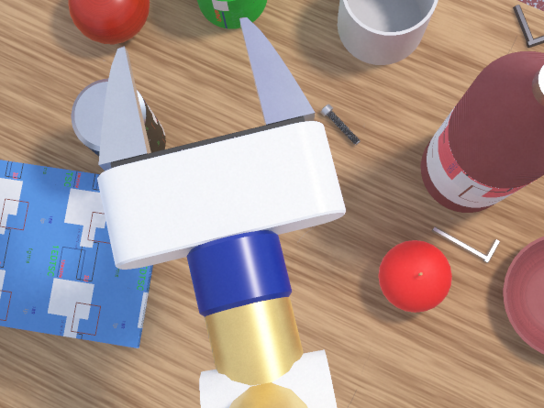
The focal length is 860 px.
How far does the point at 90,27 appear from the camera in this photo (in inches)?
32.27

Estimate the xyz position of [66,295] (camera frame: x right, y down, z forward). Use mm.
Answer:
(-200, 89, 831)

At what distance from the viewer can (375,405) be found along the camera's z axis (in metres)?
0.82

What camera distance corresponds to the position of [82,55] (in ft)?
2.87

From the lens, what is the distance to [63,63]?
874mm

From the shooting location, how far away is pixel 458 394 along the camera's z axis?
0.82 meters

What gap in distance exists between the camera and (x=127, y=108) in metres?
0.55

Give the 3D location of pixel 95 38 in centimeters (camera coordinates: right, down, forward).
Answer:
(-17.1, -16.2, 83.1)

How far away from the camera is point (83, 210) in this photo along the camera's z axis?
2.763ft

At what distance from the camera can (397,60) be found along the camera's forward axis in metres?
0.86

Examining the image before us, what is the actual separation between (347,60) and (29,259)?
1.221ft

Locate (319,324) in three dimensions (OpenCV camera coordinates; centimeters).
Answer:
(4.6, 11.5, 83.1)

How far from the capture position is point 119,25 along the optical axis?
0.82m
